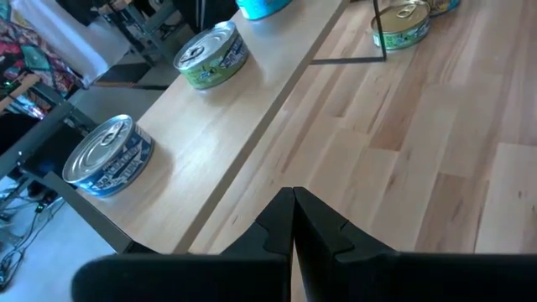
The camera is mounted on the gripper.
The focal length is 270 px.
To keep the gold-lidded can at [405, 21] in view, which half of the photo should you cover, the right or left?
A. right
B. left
B
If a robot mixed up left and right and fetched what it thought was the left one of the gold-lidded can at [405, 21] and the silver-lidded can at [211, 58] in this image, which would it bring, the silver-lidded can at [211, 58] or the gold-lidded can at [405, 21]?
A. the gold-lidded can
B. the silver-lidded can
A
